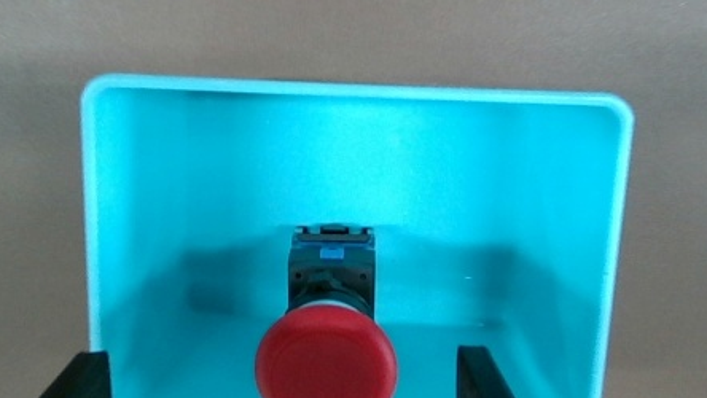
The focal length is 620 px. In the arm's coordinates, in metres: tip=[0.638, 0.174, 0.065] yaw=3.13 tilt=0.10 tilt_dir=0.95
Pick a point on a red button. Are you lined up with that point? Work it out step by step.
Red button: at (325, 371)
Spot straight below the gripper: (286, 366)
Gap right in the image ≈ 0.011 m
Gap up in the image ≈ 0.001 m
Image right, in the arm's axes = (cos(yaw), sin(yaw)) = (cos(3.13), sin(3.13)) = (-1.000, 0.012)
Image up, in the arm's axes = (-sin(yaw), cos(yaw)) = (-0.012, -1.000)
Move = gap right * image right + gap up * image up = 0.011 * (-1.000, 0.012) + 0.001 * (-0.012, -1.000) = (-0.011, -0.001) m
Target = tip + move = (0.638, 0.174) + (-0.011, -0.001) = (0.627, 0.173) m
Length of the move = sqrt((-0.011)^2 + (-0.001)^2) = 0.011 m
Lined up (within 0.02 m)? 0.011 < 0.02, so yes
